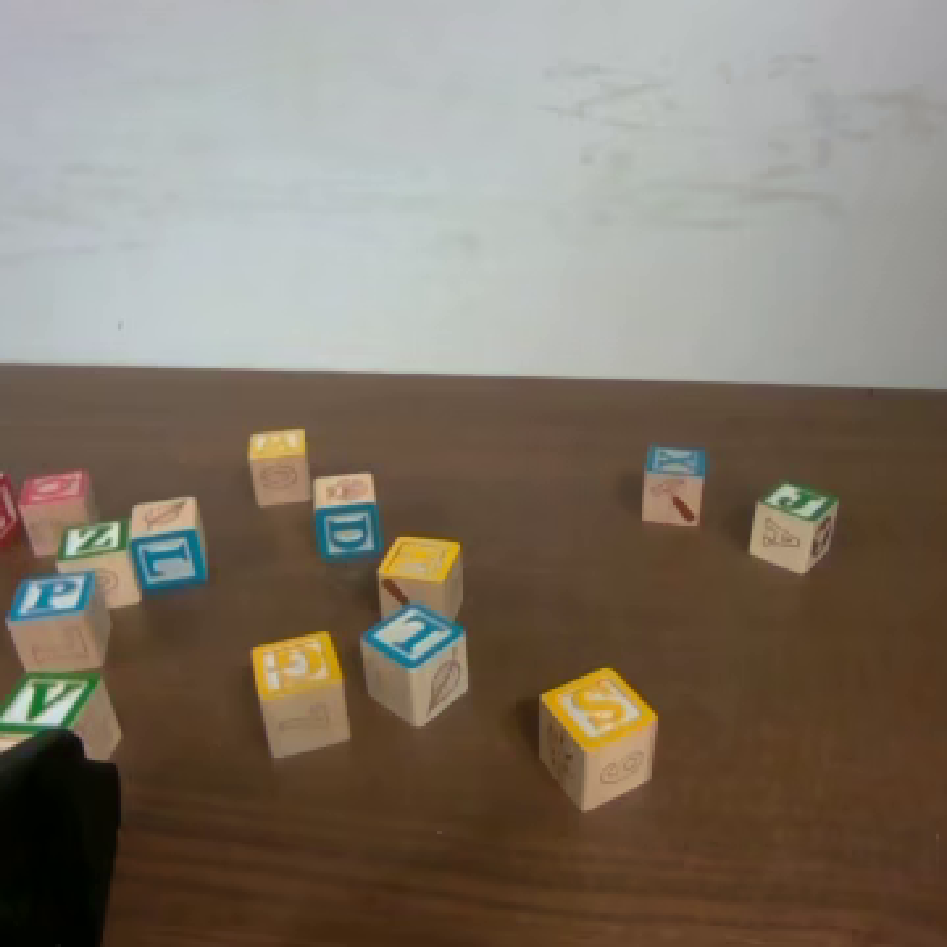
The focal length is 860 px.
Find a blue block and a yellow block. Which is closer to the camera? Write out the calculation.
Blue block: at (167, 553), depth ≈ 40.9 cm
Yellow block: at (601, 708), depth ≈ 30.1 cm
Comparison: 30.1 < 40.9
Closer to the camera: yellow block
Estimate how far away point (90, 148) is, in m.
0.588
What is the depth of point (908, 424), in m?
0.572
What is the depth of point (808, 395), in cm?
61.6
